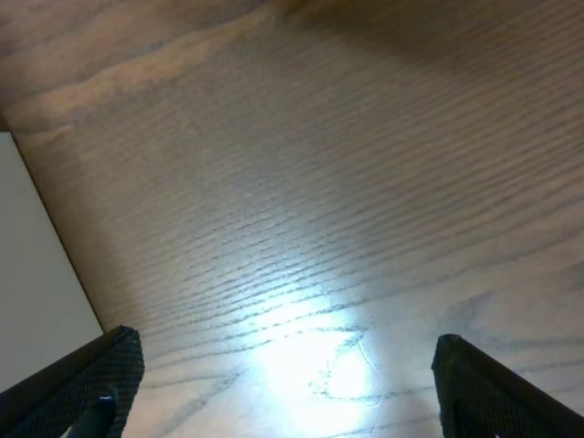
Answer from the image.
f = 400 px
Guess how far the spot at [482, 196] is from the lens. Measure in cm.
Approx. 22 centimeters
Check: the spot at [93, 91] nearer than 47 centimeters to camera?
Yes
The spot at [183, 392] is it farther from camera than the spot at [107, 114]?
Yes
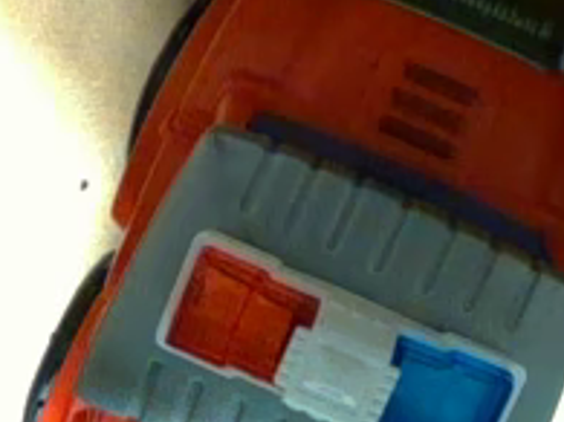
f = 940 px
Guess how far the spot at [391, 258] is from the lens. Measure in cm.
Approx. 8 centimeters
Check: the spot at [229, 380] nearer than 20 centimeters to camera?
Yes
